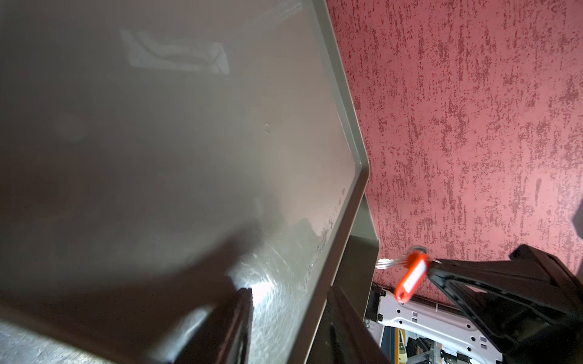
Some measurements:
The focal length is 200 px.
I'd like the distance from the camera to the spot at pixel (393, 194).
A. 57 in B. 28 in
B
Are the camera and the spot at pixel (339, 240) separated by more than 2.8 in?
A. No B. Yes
B
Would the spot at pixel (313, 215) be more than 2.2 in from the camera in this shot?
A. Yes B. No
A
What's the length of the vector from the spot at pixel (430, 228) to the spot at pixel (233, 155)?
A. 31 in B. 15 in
A
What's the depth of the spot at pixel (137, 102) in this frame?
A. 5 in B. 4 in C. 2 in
C
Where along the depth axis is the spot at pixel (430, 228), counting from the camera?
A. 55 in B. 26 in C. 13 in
B
